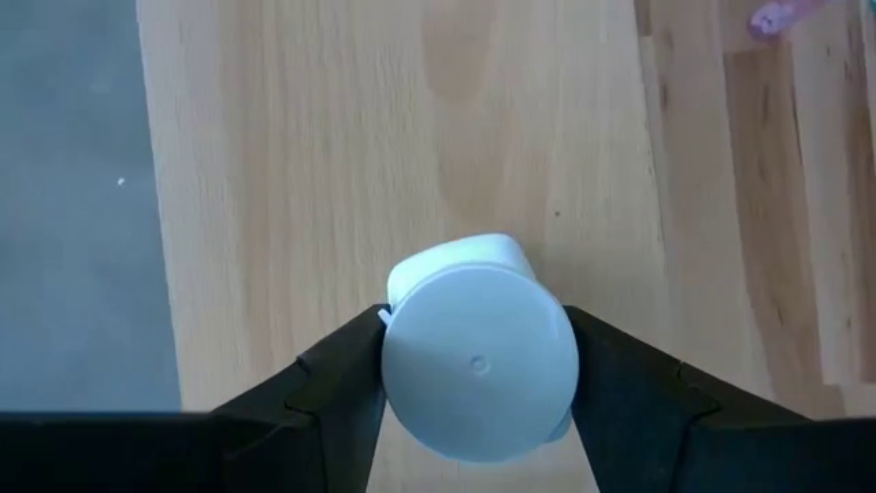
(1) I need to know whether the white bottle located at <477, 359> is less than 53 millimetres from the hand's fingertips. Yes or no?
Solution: yes
